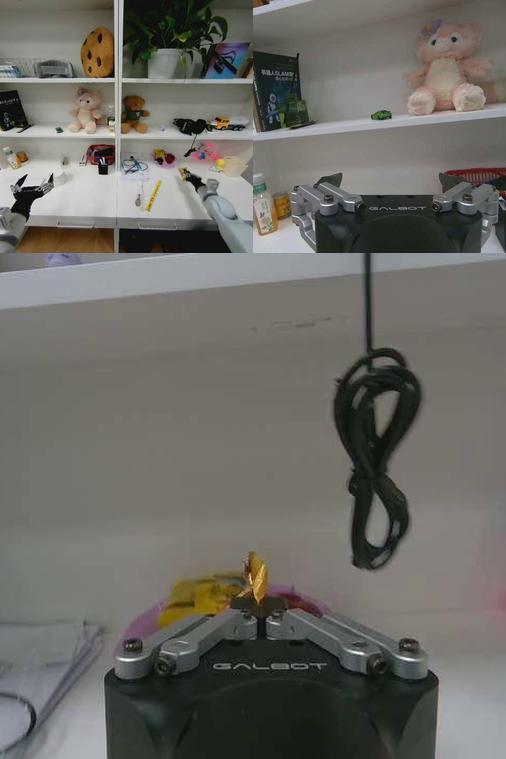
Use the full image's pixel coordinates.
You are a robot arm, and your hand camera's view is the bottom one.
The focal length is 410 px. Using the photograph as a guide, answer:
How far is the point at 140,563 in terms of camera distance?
0.50 metres

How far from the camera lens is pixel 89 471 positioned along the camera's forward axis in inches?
18.66

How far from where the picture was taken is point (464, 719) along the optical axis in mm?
348

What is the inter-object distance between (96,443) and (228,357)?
178mm

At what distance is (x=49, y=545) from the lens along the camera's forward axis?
495 mm

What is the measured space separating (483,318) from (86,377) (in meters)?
0.40

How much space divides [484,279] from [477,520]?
1.028ft

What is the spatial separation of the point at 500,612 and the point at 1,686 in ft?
1.82

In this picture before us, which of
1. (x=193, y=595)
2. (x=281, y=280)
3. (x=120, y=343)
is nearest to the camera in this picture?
(x=281, y=280)

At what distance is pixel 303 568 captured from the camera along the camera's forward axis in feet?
1.66

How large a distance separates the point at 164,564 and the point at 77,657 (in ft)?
0.46

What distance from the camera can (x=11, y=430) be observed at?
1.516ft

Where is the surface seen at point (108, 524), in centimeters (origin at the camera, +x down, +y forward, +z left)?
(2.2, 48.9, 17.5)

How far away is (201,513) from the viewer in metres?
0.49

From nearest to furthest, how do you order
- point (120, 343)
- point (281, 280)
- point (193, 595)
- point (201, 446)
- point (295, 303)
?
point (281, 280) < point (295, 303) < point (120, 343) < point (193, 595) < point (201, 446)

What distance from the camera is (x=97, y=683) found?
0.42 metres

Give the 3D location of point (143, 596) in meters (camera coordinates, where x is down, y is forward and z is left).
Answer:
(0.115, 0.512, 0.139)

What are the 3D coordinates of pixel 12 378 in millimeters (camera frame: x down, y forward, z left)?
(-142, 448, 268)

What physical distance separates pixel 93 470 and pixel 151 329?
22.5cm

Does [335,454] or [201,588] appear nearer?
[201,588]

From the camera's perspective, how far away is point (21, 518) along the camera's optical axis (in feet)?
1.60

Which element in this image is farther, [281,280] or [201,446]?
[201,446]

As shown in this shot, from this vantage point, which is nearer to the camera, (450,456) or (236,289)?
(236,289)
